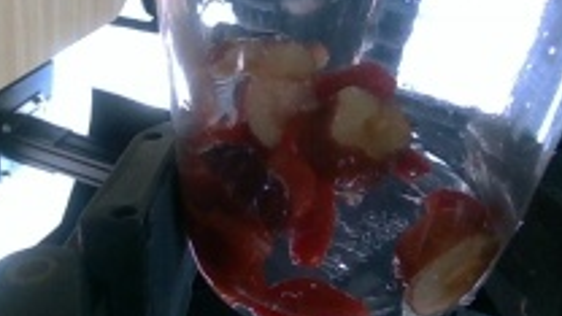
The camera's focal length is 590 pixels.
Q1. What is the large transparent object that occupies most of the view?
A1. A clear container

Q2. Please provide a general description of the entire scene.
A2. A clear container holds several red pieces, some with pale, cream-coloured portions, along with a dark red item. Dark equipment is visible to the left, and a light wood-toned surface appears in the upper left corner. Bright white areas are visible in the background.

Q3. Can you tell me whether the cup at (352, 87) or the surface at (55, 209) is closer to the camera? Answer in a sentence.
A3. The nearer one is the cup at (352, 87).

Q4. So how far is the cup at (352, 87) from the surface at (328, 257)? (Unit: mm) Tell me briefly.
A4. ~24 mm

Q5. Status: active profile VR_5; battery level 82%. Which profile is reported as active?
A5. VR_5

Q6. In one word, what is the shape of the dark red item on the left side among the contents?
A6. Round

